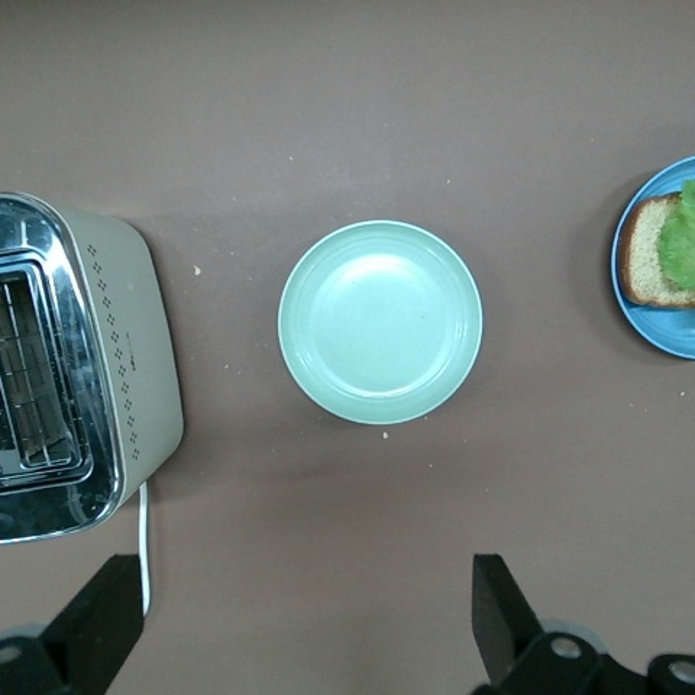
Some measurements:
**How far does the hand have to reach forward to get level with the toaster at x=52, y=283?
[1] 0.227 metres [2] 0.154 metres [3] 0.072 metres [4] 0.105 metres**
[1] 0.227 metres

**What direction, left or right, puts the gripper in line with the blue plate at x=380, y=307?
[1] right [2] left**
[1] right

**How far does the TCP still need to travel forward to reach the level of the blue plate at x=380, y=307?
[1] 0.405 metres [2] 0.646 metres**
[1] 0.405 metres

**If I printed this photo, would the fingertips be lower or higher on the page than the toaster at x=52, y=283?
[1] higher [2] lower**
[2] lower

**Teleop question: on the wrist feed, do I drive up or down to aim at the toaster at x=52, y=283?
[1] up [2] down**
[1] up

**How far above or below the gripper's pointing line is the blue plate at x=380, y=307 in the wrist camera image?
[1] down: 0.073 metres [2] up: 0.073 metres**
[2] up: 0.073 metres

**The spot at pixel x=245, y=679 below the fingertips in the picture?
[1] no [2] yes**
[2] yes

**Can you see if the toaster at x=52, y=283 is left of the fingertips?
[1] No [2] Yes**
[2] Yes

